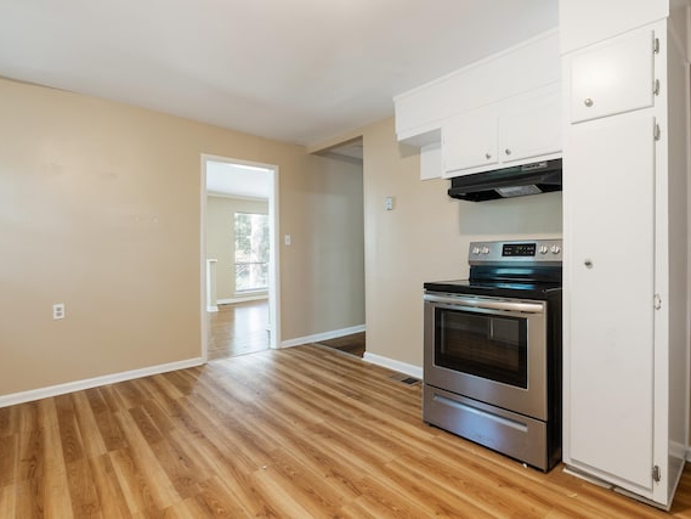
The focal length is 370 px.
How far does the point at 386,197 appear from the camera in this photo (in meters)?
3.66

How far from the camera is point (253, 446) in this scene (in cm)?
217

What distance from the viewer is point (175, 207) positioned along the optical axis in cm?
372

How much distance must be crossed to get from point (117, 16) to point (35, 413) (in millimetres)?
2741

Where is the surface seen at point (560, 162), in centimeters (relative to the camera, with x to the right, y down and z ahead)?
(124, -56, 209)

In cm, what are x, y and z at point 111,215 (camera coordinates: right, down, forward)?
(-210, -39, 335)

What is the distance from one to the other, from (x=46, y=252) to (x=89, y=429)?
5.01ft

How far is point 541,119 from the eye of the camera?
2183mm

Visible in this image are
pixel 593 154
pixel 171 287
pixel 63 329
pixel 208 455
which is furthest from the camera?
pixel 171 287

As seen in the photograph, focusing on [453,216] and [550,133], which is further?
[453,216]

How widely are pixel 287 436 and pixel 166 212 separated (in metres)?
2.52

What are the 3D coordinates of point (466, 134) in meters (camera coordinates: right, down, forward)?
(0.86, -0.88, 2.56)

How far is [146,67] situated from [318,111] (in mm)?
1444

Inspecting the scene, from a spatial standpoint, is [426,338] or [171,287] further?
[171,287]

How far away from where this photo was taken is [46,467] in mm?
2015

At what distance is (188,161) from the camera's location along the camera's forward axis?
12.4 ft

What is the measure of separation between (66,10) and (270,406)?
9.04 feet

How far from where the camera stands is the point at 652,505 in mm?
1574

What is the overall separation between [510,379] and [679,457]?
0.81 meters

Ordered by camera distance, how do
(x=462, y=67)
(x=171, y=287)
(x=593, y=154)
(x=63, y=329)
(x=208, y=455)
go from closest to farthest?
(x=593, y=154) → (x=208, y=455) → (x=462, y=67) → (x=63, y=329) → (x=171, y=287)

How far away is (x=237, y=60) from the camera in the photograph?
258 cm

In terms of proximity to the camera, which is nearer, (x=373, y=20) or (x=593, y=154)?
(x=593, y=154)

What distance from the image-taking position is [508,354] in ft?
6.58
